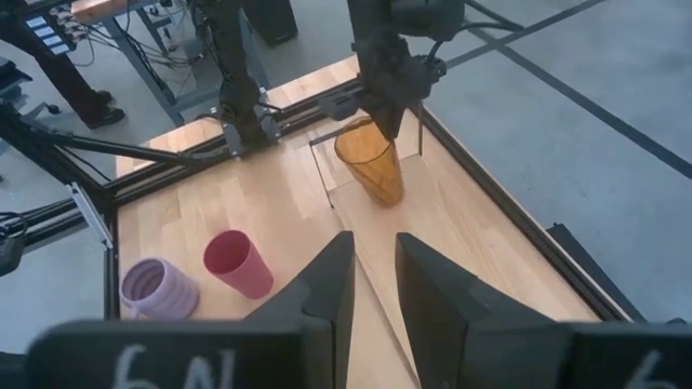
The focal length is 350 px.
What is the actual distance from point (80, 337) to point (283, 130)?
846 mm

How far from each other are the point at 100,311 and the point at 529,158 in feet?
5.573

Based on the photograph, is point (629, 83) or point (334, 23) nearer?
point (629, 83)

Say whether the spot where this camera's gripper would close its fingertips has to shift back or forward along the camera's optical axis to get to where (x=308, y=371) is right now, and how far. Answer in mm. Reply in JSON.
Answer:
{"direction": "back", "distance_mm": 72}

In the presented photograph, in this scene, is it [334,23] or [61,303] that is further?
[334,23]

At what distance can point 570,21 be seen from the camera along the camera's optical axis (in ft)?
7.315

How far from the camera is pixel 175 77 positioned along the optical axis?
221.5cm

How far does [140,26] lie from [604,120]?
9.128 feet

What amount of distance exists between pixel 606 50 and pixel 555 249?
2074 millimetres

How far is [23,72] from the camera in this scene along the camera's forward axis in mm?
2165

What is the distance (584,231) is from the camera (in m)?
1.388

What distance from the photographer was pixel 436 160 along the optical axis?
731 millimetres

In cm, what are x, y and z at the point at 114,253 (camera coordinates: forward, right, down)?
(72.5, -48.3, 12.1)

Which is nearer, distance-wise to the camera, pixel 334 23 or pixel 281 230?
pixel 281 230

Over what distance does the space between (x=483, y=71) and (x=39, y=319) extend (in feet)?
8.485

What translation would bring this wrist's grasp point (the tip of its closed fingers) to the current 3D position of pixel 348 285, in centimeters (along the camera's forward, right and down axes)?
(-3.0, -1.0, 0.2)

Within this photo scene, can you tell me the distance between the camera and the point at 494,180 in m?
0.680

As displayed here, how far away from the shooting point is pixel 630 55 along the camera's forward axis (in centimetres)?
195.6

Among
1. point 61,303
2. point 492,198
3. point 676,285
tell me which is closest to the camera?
point 492,198

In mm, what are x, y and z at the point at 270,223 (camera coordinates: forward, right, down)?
(714, -153, 57)

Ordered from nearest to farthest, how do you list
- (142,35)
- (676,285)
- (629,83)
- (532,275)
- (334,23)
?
(532,275)
(676,285)
(629,83)
(142,35)
(334,23)

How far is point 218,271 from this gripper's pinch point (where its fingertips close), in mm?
495

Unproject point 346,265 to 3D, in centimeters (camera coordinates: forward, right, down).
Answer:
(8.1, 0.0, 1.6)

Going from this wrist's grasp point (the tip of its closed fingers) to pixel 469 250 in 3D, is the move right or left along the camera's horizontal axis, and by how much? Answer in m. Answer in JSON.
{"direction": "right", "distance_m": 0.189}

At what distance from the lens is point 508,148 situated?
1694 millimetres

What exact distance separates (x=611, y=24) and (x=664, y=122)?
0.880m

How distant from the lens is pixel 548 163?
160.9cm
